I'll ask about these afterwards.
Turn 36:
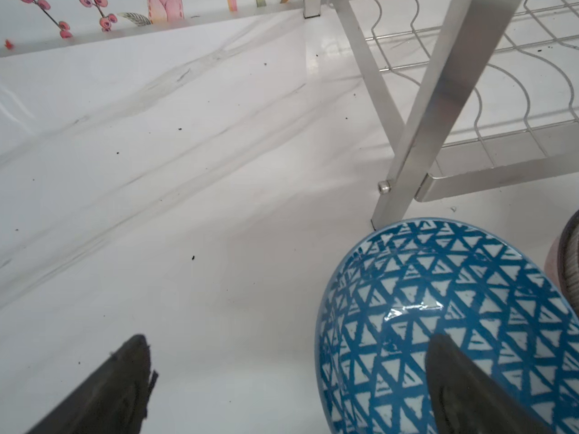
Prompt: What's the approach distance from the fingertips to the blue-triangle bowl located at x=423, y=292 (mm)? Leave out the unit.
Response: 72

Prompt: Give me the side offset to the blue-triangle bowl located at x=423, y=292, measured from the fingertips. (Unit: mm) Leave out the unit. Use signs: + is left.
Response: -82

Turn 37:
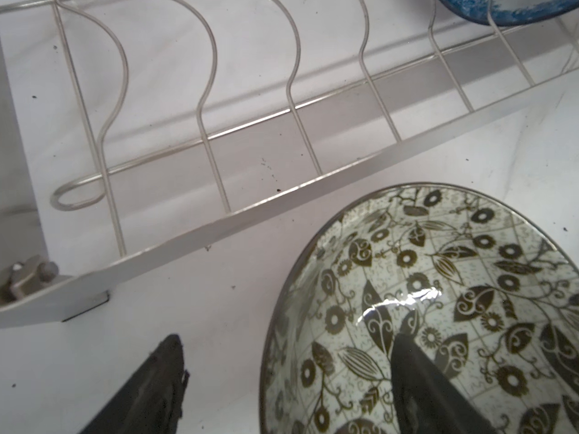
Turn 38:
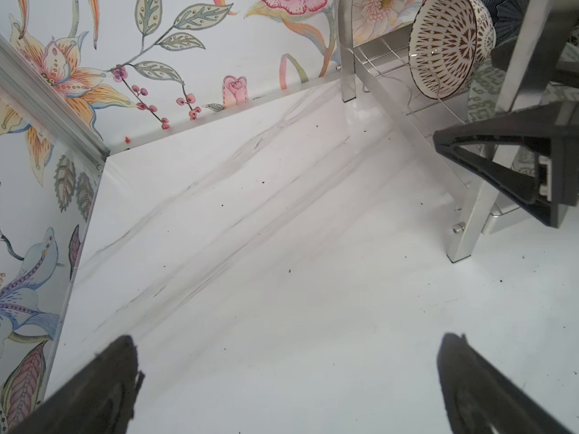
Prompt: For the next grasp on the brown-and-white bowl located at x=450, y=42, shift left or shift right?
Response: right

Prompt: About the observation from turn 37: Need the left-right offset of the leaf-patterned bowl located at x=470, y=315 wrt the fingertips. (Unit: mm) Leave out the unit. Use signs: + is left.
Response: -82

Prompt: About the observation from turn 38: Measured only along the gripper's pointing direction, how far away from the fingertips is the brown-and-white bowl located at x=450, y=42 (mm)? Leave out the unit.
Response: 331

